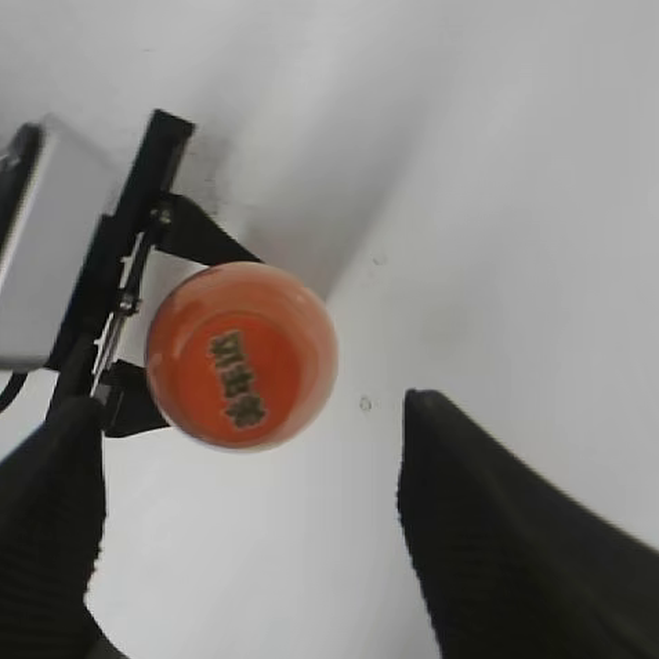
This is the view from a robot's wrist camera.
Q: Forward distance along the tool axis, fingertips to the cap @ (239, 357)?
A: 1.1 in.
